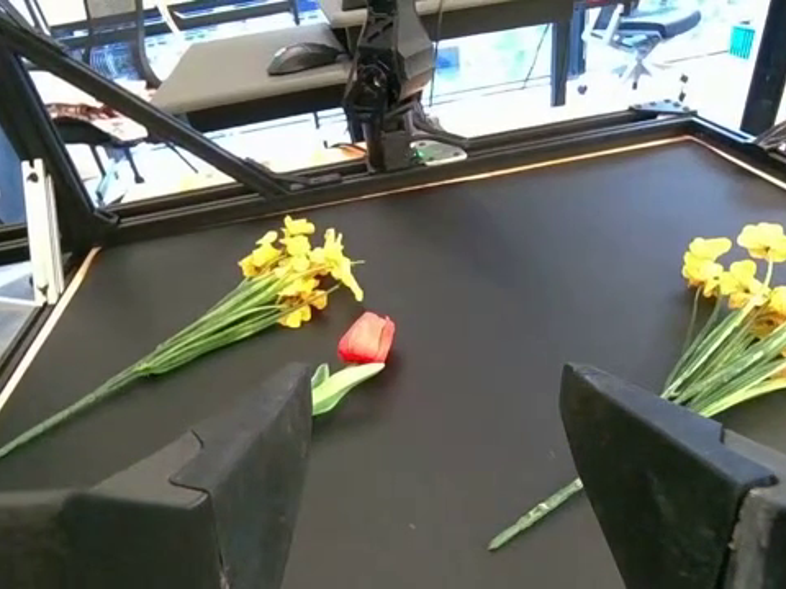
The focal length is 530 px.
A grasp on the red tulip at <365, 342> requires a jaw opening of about 3.4 cm.
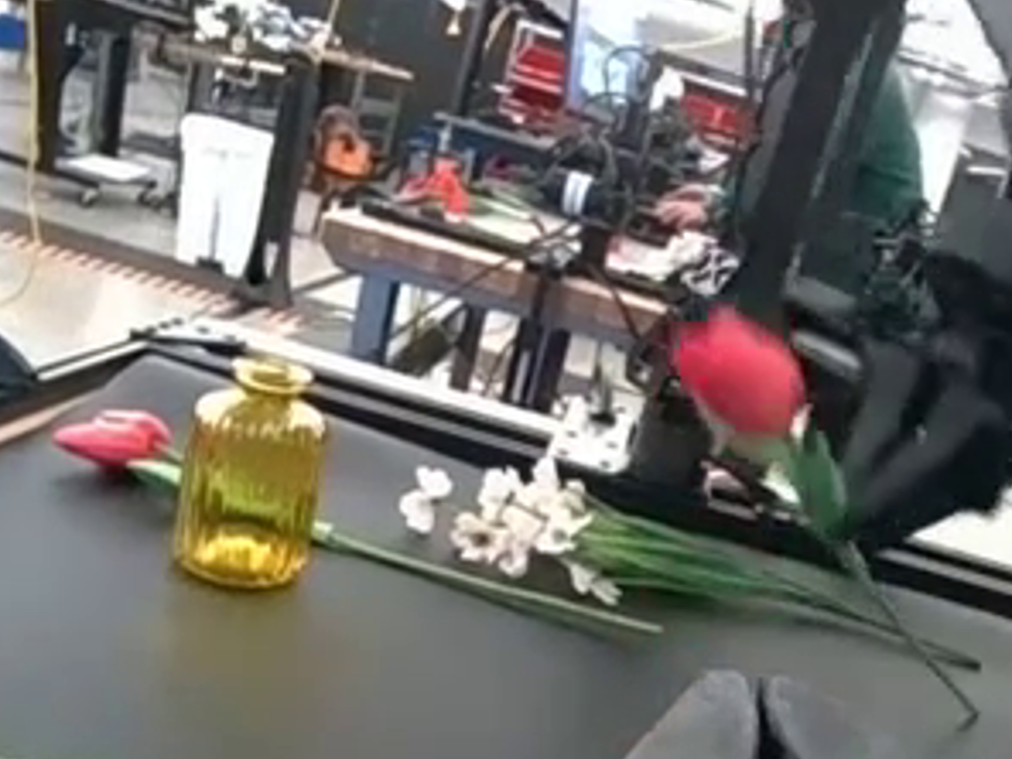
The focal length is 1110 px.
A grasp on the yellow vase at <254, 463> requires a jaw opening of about 5.7 cm.
